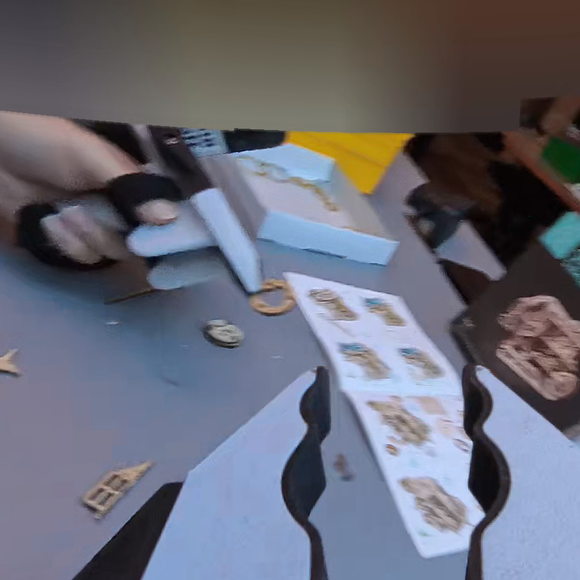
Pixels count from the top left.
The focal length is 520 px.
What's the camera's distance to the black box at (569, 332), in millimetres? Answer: 451 mm
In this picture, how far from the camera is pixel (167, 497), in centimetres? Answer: 9 cm
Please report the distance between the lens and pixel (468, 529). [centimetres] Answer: 34 cm
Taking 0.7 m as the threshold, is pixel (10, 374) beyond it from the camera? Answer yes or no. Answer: no
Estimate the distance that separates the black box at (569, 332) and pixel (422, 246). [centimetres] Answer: 33 cm
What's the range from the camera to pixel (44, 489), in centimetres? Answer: 27 cm
